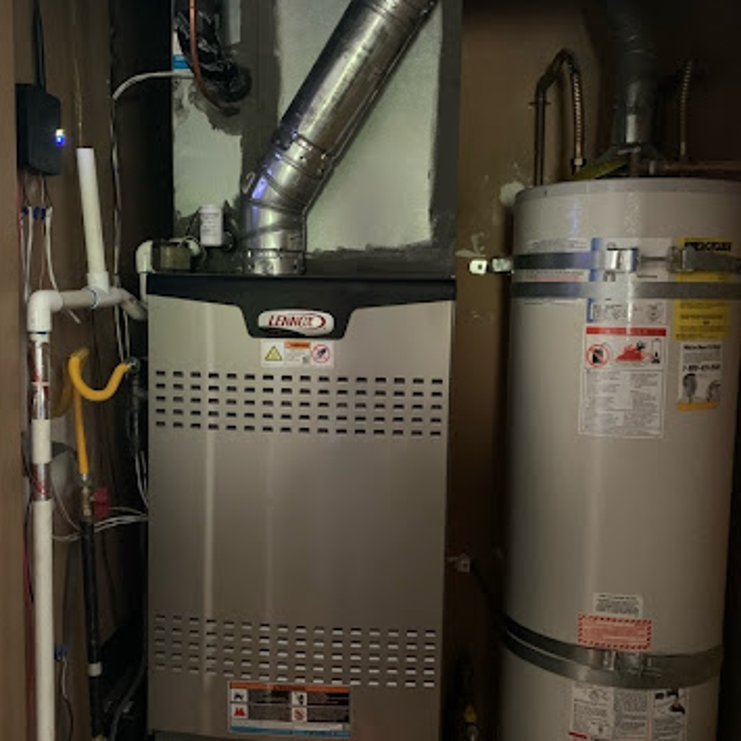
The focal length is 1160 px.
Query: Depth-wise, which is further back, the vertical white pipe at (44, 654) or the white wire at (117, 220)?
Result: The white wire.
